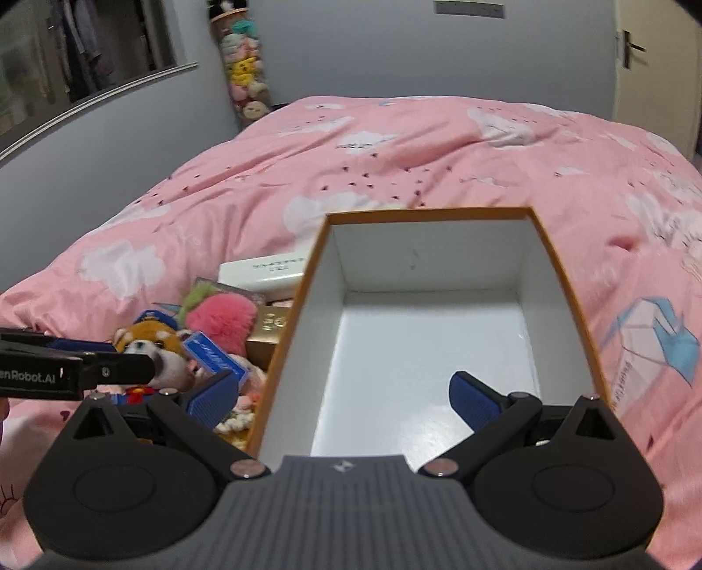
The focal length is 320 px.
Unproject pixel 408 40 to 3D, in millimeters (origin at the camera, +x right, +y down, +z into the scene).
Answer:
(379, -1522, 1527)

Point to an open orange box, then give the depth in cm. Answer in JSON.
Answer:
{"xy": [303, 306], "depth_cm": 27.3}

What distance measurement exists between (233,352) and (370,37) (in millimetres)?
2078

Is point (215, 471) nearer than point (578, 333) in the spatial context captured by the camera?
Yes

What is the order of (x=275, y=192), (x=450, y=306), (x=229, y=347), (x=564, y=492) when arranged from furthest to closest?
(x=275, y=192) > (x=450, y=306) > (x=229, y=347) > (x=564, y=492)

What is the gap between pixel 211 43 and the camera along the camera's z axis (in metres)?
1.602

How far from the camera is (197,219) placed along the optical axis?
42.9 cm

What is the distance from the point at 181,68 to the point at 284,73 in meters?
0.714

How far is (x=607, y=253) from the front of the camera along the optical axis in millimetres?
266

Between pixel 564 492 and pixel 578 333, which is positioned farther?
pixel 578 333

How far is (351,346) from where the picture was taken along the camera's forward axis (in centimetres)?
35.1

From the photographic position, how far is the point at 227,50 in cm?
164.5

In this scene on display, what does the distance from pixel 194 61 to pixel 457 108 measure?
1776 millimetres

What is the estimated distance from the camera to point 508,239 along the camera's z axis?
1.031ft

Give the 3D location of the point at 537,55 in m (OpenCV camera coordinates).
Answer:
(1.144, -1.414, 1.316)

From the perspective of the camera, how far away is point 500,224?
12.03 inches

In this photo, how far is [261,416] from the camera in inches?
7.53

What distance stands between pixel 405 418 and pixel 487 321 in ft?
0.474
